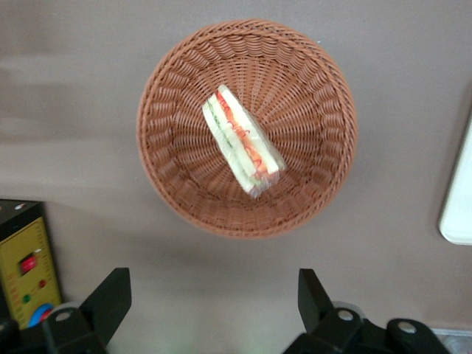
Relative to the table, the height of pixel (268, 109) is two centimetres.
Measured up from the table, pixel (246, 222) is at four centimetres.
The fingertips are thirty centimetres off the table.
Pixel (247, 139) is ten centimetres above the table.
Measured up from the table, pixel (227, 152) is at ten centimetres.
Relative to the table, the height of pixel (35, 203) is two centimetres.
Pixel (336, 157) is five centimetres above the table.
